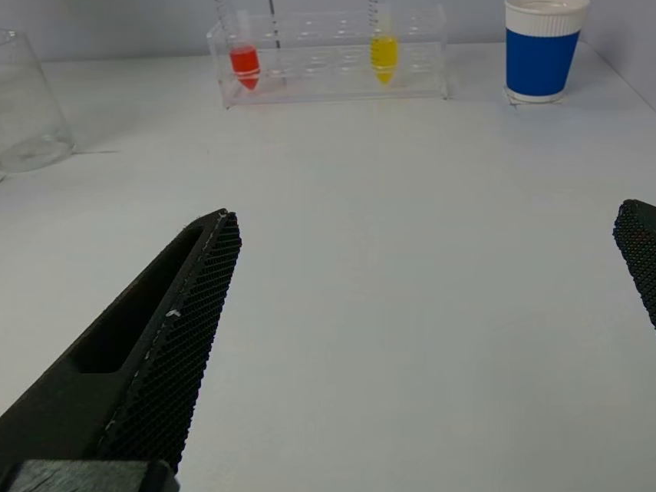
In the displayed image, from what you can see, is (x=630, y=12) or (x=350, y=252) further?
(x=630, y=12)

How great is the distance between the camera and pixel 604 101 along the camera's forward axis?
1.532 feet

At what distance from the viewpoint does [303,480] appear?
8.58 inches

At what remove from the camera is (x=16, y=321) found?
1.055ft

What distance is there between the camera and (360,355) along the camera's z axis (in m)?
0.266

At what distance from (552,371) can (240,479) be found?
156mm

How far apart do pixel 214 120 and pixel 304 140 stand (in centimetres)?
11.3

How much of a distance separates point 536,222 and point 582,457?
0.565 feet

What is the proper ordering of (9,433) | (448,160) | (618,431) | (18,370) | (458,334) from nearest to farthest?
(9,433) < (618,431) < (458,334) < (18,370) < (448,160)

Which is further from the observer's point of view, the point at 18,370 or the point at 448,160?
the point at 448,160

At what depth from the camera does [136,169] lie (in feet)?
1.495

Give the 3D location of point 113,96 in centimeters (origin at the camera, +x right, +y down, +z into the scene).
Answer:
(-24.2, -17.2, 60.2)

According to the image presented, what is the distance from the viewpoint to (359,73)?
1.744ft

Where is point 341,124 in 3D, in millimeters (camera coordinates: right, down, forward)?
(14, -117, 483)

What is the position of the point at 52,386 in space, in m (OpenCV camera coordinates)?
(-0.040, 0.021, 0.079)

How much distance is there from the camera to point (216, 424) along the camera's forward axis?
0.246 metres

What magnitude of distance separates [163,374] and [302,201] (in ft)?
1.005

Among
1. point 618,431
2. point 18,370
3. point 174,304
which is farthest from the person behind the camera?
point 18,370

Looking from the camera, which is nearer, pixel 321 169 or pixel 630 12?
pixel 321 169

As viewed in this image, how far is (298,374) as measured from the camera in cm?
26.3

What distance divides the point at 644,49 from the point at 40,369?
562 mm

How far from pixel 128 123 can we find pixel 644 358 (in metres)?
0.503

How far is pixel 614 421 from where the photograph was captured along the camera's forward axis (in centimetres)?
21.6
